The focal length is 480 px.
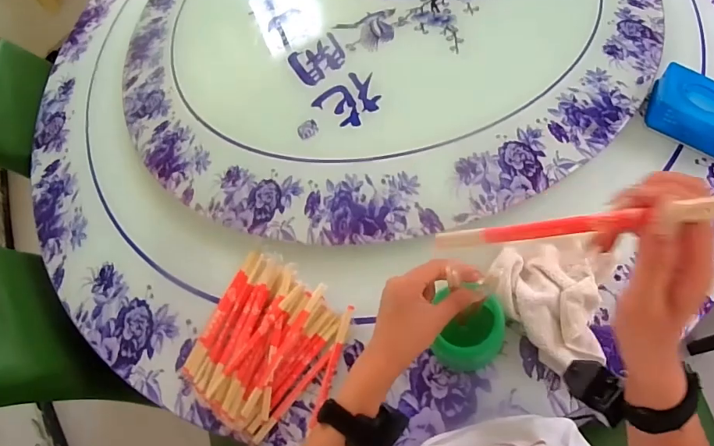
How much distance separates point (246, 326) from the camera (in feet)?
2.167

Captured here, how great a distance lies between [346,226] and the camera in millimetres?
687

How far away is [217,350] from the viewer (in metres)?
0.665

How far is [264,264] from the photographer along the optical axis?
0.693 meters

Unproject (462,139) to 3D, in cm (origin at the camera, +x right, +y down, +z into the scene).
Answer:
(15.4, -12.6, 69.7)

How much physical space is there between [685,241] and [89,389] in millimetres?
919

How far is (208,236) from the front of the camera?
741 millimetres

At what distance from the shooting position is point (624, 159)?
64.3 centimetres

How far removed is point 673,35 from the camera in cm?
70.5

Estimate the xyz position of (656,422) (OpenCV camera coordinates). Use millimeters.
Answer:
(206, 145, 272)

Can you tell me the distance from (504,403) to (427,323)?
217 mm

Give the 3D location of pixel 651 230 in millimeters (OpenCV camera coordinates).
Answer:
(148, 3, 210)

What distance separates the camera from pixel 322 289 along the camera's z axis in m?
0.660

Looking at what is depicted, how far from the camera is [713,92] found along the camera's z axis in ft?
1.945
